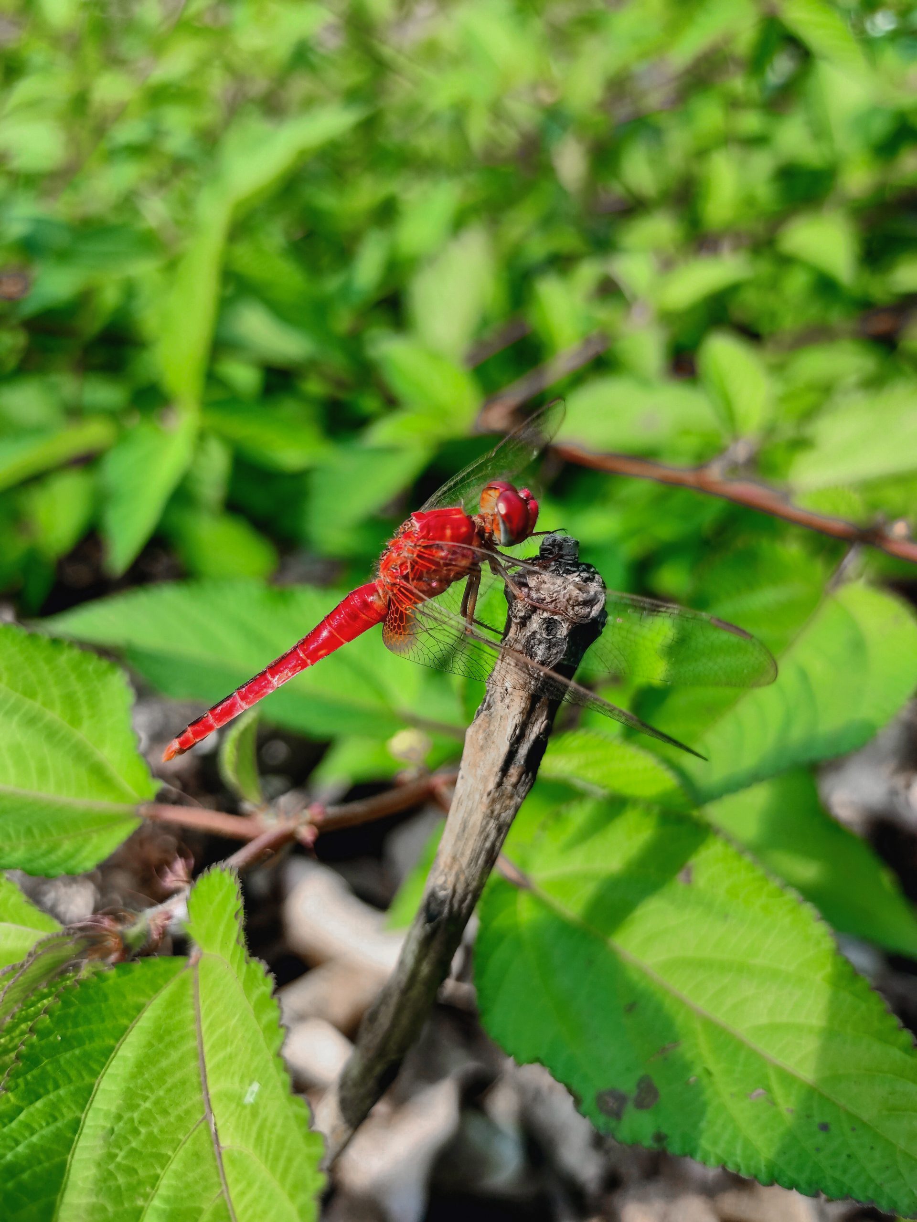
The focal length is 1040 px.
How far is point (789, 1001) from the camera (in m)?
0.09
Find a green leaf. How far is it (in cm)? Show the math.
Pixel: (251, 639)
Edges: (46, 621), (456, 709)
Span in the image = sqrt((456 - 46)^2 + (709 - 621)^2) = 419 px
Physical span: about 5.4 cm
Depth = focal length * physical span / span in the image = 1040 * 5.4 / 419 = 13.4 cm
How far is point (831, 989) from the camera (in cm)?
9.2
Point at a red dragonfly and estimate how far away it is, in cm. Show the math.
Pixel: (481, 567)
Edges: (197, 719), (769, 655)
Span in the image = sqrt((769 - 197)^2 + (719 - 655)^2) = 576 px
Physical span: about 6.4 cm
Depth = focal length * physical span / span in the image = 1040 * 6.4 / 576 = 11.6 cm
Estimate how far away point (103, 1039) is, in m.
0.09
